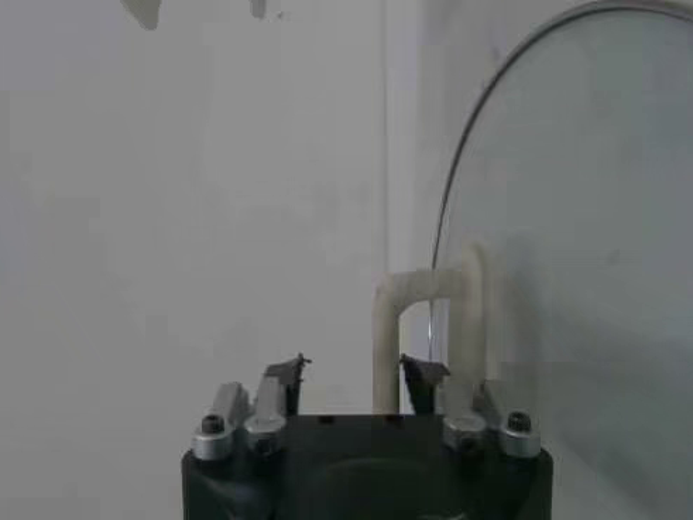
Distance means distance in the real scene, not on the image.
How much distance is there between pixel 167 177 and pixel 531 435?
0.480m

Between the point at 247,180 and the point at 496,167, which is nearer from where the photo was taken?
the point at 496,167

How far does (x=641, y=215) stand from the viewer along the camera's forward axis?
0.140m

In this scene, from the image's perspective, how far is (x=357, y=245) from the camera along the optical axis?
55.1 centimetres

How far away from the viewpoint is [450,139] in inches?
12.44

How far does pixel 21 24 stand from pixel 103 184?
7.96 inches

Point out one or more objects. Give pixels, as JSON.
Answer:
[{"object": "white handle", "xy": [387, 339]}]

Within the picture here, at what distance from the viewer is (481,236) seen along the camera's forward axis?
256mm

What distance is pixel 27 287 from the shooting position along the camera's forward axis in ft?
1.623

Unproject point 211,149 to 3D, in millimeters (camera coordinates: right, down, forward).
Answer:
(-157, -128, 530)

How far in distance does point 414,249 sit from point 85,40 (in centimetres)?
44.1

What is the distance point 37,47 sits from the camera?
507 mm

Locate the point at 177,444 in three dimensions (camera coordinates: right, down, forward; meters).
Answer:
(-0.191, 0.207, 0.512)

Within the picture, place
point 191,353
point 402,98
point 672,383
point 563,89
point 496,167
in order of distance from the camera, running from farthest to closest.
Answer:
point 191,353 > point 402,98 > point 496,167 > point 563,89 > point 672,383

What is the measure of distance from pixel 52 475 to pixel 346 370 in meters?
0.343

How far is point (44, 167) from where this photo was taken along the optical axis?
502mm

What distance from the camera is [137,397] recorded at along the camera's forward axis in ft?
1.664

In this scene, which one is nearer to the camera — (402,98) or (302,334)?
(402,98)
